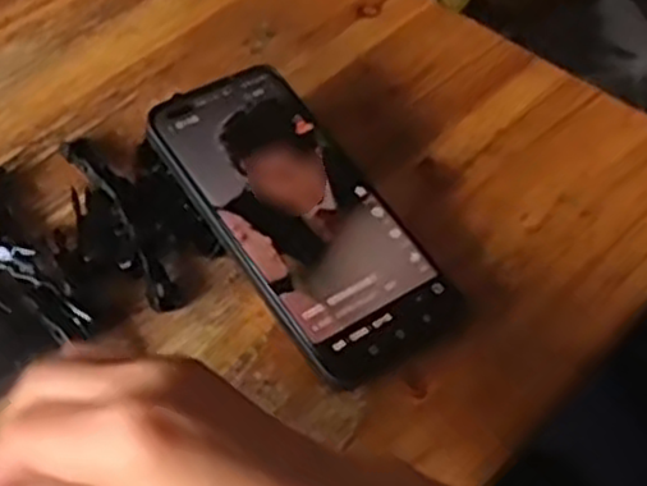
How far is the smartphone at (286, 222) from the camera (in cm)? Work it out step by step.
Edges: (207, 83), (408, 357)
True size parallel to the image plane ≈ 15.7 cm
Size in pixels = √((408 − 207)² + (357 − 83)²) = 340 px
Focal length ≈ 880 px
Distance = focal length × true size ÷ size in pixels = 880 × 15.7 ÷ 340 = 40.6 cm
